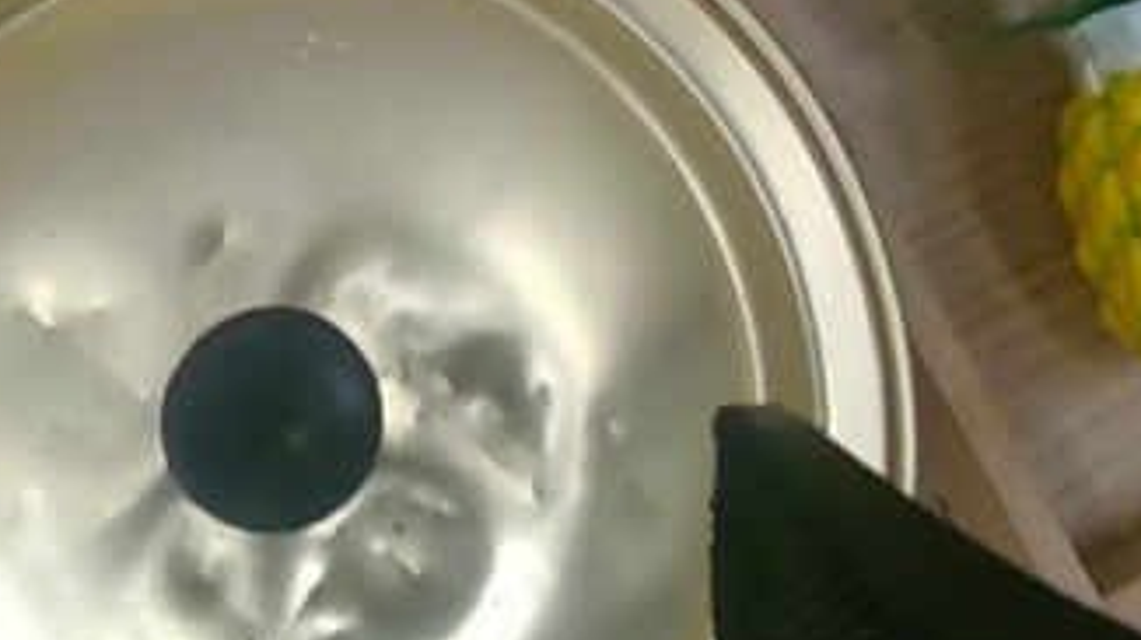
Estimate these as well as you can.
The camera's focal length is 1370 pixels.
- How wide is the round black knob from the gripper's point of view?
- about 27 mm
- From the camera, how far is the gold pot?
- about 190 mm
